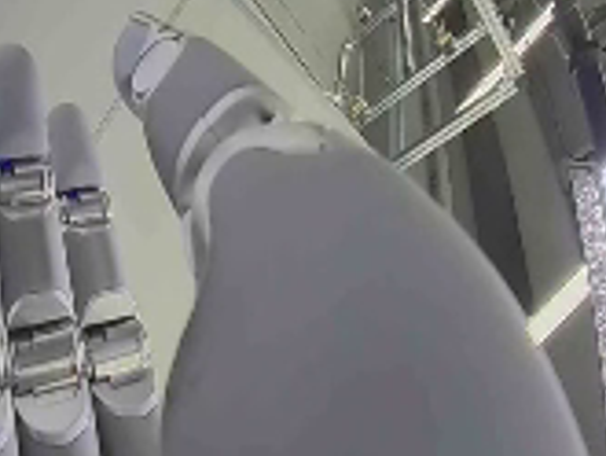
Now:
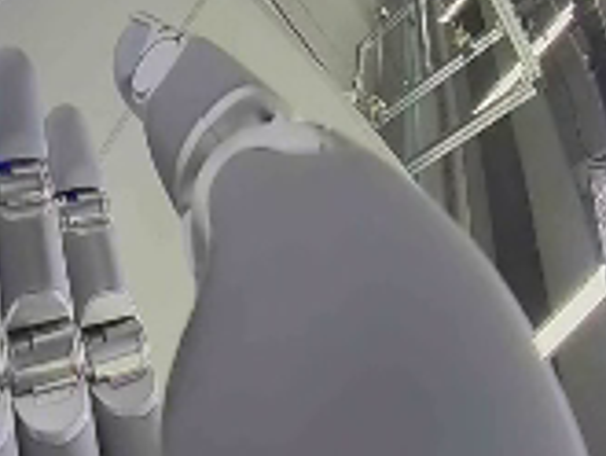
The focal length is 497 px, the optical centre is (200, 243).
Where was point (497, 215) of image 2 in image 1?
[481, 213]
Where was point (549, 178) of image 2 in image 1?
[532, 176]
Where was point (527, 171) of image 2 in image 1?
[510, 168]
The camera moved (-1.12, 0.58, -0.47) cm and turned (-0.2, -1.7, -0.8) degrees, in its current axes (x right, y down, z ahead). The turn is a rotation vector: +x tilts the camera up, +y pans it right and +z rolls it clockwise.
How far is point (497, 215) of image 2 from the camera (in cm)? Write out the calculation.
Match in image 1: (481, 213)
Lens distortion: too large to triangulate
Depth ≈ 266.8 cm
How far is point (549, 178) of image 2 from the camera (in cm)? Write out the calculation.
Match in image 1: (532, 176)
Lens distortion: too large to triangulate
Depth ≈ 259.3 cm
